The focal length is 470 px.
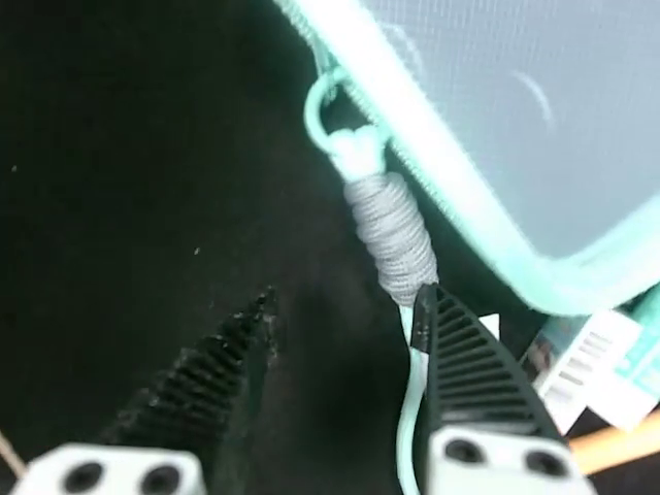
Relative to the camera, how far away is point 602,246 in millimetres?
146

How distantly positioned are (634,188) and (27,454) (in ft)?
0.691

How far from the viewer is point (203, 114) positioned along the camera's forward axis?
126 millimetres

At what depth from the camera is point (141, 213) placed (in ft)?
0.434

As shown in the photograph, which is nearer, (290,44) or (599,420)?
(290,44)

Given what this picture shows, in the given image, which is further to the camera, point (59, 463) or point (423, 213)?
point (423, 213)

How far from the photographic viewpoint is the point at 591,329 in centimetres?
13.5

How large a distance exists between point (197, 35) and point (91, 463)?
0.099 metres

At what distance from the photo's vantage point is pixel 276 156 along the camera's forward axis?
13.0 centimetres

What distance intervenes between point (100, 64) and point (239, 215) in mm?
52

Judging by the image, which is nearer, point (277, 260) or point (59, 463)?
point (59, 463)

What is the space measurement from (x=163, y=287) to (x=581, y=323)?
0.122m

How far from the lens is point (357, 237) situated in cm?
13.9

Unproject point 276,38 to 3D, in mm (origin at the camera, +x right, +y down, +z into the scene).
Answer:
(-12, -53, 122)

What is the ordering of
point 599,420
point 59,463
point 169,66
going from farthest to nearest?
point 599,420, point 169,66, point 59,463

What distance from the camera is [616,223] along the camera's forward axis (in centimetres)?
14.5

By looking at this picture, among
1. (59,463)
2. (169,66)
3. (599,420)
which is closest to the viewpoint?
(59,463)

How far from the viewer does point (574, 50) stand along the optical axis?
0.428ft

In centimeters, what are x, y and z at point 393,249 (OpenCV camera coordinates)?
(2.0, 0.2, 13.2)

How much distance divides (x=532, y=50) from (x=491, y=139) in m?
0.026

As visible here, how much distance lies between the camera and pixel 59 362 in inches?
5.67

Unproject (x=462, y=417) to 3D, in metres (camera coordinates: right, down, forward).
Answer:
(0.026, 0.032, 0.087)

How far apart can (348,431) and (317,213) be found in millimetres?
77
